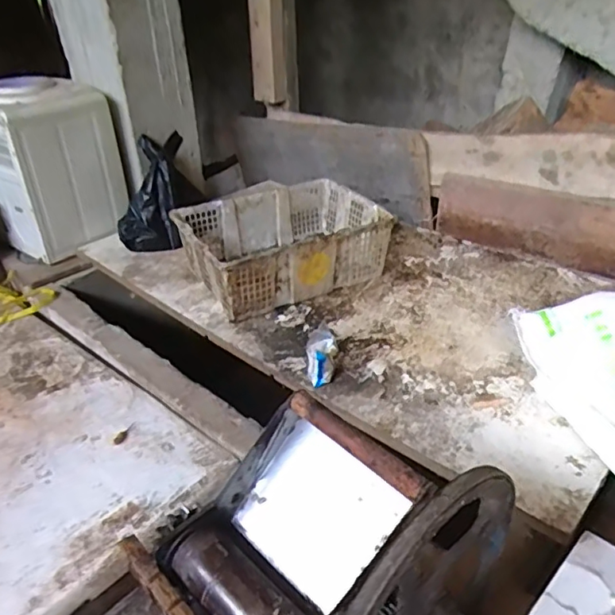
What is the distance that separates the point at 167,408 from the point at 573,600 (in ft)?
2.59

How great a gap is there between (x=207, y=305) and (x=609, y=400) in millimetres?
847

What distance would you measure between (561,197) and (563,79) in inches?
58.49

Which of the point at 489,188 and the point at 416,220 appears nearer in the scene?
the point at 489,188

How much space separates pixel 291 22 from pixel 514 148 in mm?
913

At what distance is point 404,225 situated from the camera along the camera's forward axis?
1.66 metres

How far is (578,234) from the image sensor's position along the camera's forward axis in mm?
1408

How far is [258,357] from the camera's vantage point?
3.782 ft

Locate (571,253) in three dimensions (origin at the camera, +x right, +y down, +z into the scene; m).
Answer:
(0.691, -0.142, 1.439)

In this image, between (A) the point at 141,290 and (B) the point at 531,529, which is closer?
(B) the point at 531,529

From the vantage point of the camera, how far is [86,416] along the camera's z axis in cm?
105.6

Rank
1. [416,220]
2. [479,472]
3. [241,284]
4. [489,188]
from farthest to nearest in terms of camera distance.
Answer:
[416,220] → [489,188] → [241,284] → [479,472]

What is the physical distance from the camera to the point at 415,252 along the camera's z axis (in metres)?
1.54

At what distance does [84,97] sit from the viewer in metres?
1.52

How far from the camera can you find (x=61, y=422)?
41.35 inches

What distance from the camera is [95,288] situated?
1.52 metres

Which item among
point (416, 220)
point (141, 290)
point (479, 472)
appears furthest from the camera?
point (416, 220)

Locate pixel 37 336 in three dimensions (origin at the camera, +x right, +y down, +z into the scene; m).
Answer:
(-0.633, 0.068, 1.292)

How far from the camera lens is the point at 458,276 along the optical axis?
1.40m

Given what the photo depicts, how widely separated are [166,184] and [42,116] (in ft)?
1.15

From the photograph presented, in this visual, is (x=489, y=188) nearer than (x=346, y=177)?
Yes

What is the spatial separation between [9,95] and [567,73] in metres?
2.30

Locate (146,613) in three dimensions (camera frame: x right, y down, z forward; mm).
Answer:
(-207, 392, 707)
